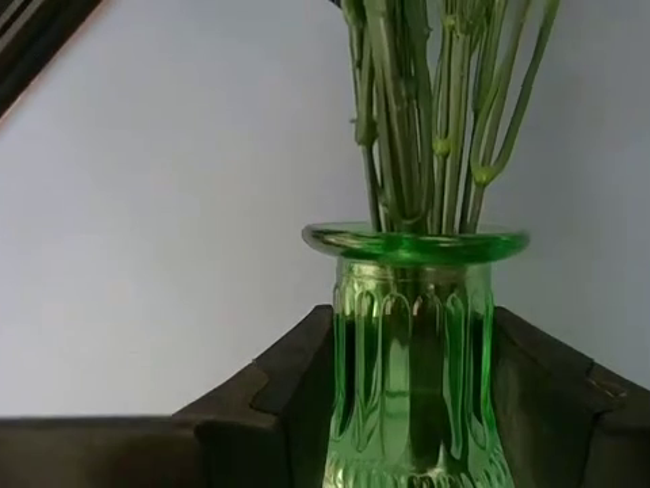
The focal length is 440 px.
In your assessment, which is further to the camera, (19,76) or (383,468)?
(19,76)

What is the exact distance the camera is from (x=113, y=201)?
0.745 ft

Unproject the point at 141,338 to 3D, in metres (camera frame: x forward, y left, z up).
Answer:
(0.203, 0.081, -0.042)

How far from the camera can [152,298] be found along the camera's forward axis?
0.20 m

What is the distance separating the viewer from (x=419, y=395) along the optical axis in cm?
8.5

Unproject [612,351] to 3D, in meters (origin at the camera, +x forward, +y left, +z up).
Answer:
(0.129, -0.091, -0.034)

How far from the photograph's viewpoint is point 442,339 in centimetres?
8.5

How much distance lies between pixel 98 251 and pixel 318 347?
0.18 meters

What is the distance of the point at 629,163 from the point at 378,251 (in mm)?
109

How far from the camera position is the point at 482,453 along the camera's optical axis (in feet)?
0.28

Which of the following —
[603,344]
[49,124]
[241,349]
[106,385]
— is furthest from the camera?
[49,124]

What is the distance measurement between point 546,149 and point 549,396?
0.11 meters

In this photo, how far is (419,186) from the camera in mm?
92

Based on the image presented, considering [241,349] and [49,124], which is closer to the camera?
[241,349]

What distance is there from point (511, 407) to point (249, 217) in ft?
0.45

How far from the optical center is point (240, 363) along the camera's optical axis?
181 mm

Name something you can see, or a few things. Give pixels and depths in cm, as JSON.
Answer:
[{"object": "green vase", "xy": [415, 355], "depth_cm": 8.5}]

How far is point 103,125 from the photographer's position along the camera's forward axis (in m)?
0.24
